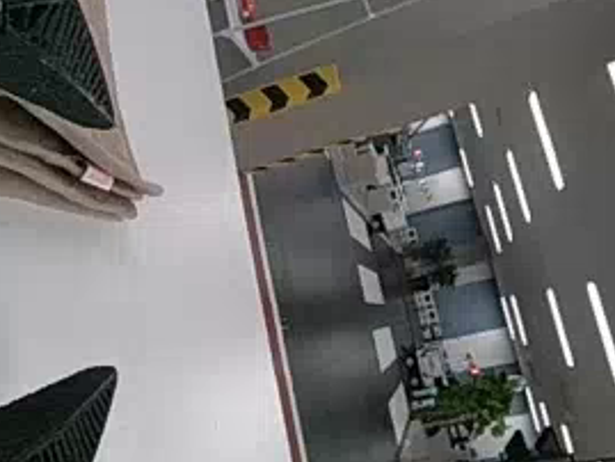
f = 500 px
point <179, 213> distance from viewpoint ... 0.5 m
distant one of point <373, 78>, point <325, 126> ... point <325, 126>
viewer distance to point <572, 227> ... 6.1 m
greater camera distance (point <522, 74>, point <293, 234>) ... point <293, 234>
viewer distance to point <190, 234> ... 0.5 m
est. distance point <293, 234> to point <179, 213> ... 3.7 m
